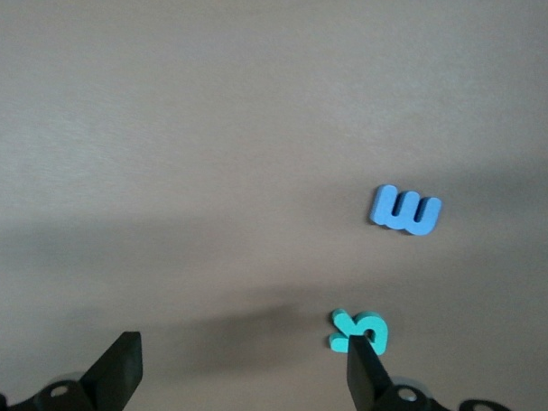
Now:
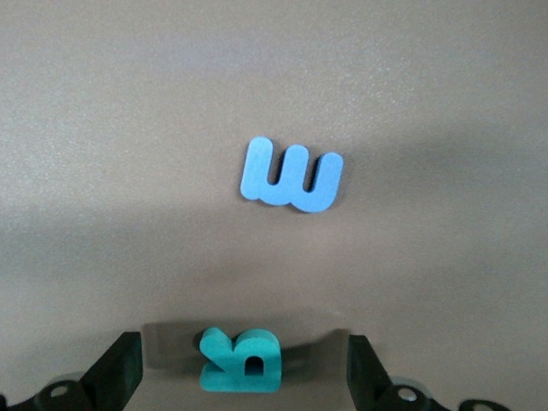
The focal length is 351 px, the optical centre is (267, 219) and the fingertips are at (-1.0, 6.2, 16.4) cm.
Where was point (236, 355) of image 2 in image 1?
[358, 328]
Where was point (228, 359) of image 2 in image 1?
[352, 330]
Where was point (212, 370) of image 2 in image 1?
[340, 337]
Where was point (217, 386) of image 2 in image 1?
[341, 348]
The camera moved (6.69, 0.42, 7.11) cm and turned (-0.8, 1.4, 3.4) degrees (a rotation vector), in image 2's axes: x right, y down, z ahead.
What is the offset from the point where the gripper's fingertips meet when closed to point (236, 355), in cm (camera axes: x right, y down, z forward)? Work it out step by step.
In image 1: (358, 328)
Lens distortion: small
With the camera's turn undone = (358, 328) rotated by (0.8, -1.4, -3.4) degrees = (355, 317)
Shift in x = 355 - 236 = 119 px
Pixels from centre = 355 - 267 = 88 px
Depth = (focal length · move right - pixels from centre · move ahead) / shift = (351 · 6.69 - 88 · 7.11) / 119 = (2348.19 - 625.68) / 119 = 1722.51 / 119 = 14.5 cm
Right of the camera = (x - centre x) · depth / focal length = (236 - 267) · 14.5 / 351 = -1.3 cm
Down from the camera = (y - centre y) · depth / focal length = (355 - 219) · 14.5 / 351 = 5.6 cm
Offset = (right, down, depth) - fingertips = (-1.3, 5.6, 14.5) - (-1.0, 6.2, 16.4) = (-0.3, -0.6, -1.9) cm
Between the fingers? yes
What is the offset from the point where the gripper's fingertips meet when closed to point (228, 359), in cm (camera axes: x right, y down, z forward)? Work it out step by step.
In image 1: (352, 330)
Lens distortion: small
With the camera's turn undone = (352, 330) rotated by (0.8, -1.4, -3.4) degrees = (349, 319)
Shift in x = 349 - 228 = 121 px
Pixels from centre = 349 - 267 = 82 px
Depth = (focal length · move right - pixels from centre · move ahead) / shift = (351 · 6.69 - 82 · 7.11) / 121 = (2348.19 - 583.02) / 121 = 1765.17 / 121 = 14.6 cm
Right of the camera = (x - centre x) · depth / focal length = (228 - 267) · 14.6 / 351 = -1.6 cm
Down from the camera = (y - centre y) · depth / focal length = (359 - 219) · 14.6 / 351 = 5.8 cm
Offset = (right, down, depth) - fingertips = (-1.6, 5.8, 14.6) - (-1.0, 6.2, 16.4) = (-0.6, -0.4, -1.8) cm
Between the fingers? yes
